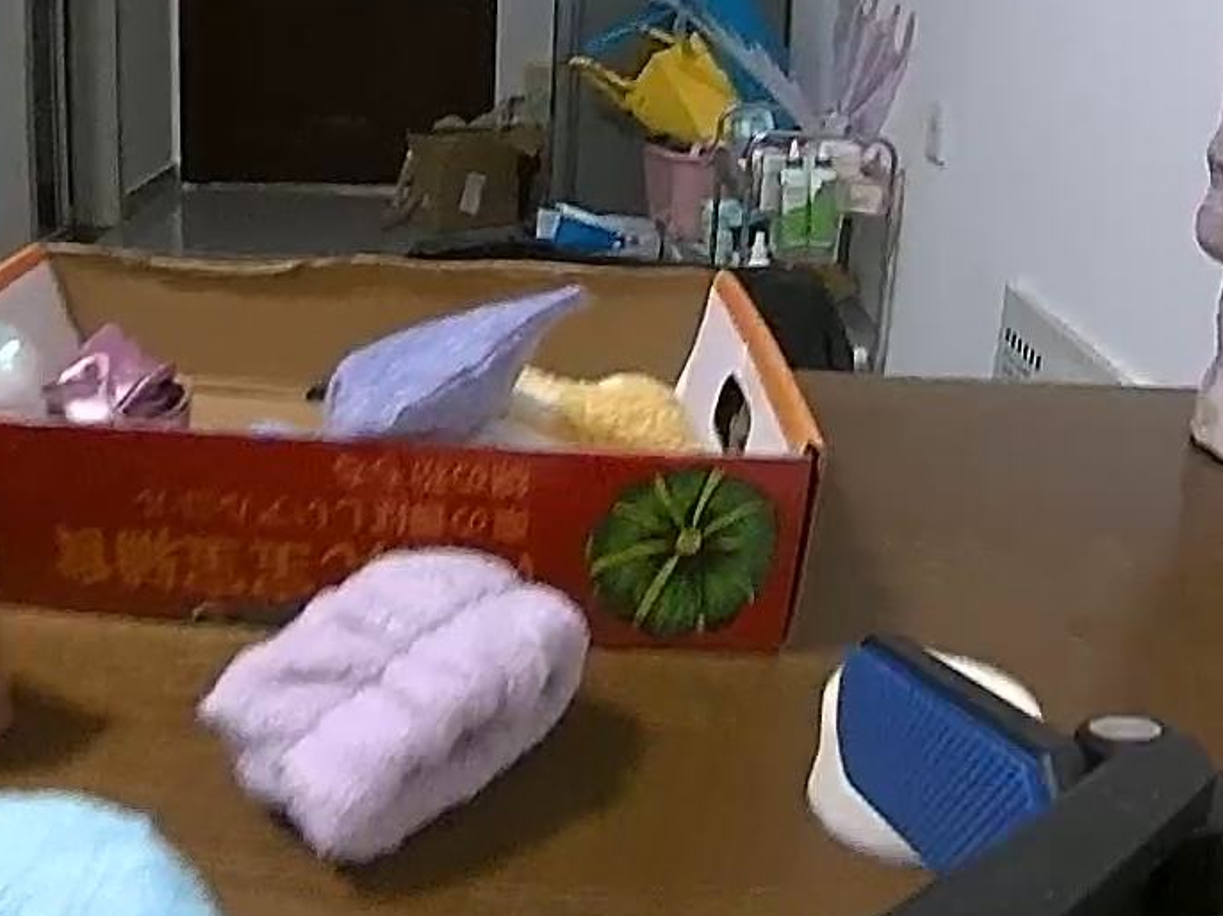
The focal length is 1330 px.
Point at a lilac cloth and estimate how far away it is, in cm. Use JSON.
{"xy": [412, 681], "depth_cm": 30.9}
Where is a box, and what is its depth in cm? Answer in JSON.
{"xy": [234, 512], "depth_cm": 40.4}
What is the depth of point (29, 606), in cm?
42.4
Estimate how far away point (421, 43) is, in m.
4.794
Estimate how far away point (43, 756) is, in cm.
34.5
